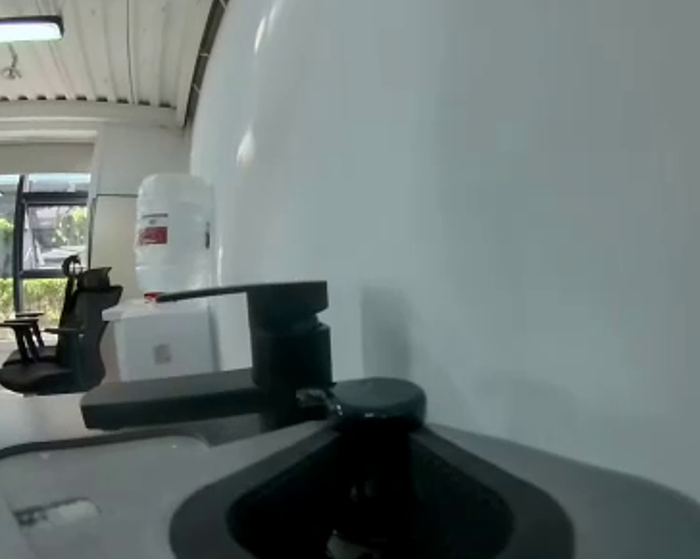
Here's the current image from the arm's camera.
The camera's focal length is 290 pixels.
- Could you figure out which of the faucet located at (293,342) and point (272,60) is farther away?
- Farther: point (272,60)
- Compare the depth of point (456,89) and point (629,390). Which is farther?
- Point (456,89) is further.
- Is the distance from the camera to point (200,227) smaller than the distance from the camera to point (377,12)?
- no
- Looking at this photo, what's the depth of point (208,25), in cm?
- About 164.3 cm from the camera.
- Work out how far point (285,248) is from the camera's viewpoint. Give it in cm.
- I'd say 35.2 cm.
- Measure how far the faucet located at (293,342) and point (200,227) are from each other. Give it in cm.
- ~95.4 cm
